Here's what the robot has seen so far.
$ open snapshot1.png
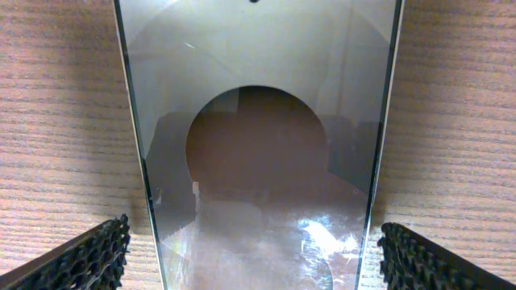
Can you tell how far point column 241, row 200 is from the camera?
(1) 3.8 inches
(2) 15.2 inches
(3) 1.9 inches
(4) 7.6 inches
1
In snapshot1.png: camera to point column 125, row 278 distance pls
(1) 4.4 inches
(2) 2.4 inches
1
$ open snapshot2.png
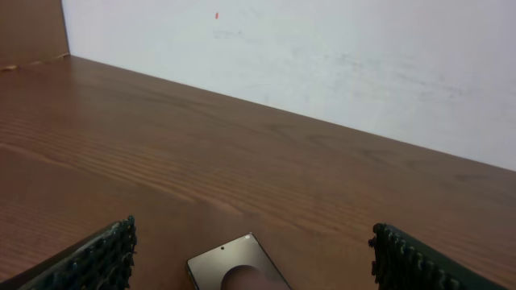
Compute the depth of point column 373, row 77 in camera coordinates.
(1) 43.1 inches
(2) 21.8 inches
2
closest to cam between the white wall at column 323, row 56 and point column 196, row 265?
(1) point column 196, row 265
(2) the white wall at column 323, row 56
1
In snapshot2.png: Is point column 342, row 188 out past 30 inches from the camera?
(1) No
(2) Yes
1
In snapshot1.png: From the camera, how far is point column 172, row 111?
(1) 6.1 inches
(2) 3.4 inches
2
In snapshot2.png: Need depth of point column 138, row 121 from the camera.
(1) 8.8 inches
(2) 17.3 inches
2
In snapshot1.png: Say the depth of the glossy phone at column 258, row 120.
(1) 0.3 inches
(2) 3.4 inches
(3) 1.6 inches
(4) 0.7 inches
2
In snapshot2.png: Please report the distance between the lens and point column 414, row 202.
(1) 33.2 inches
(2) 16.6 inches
2
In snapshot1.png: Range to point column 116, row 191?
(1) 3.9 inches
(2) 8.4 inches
1
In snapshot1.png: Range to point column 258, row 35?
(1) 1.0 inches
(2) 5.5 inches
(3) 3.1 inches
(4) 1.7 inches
3
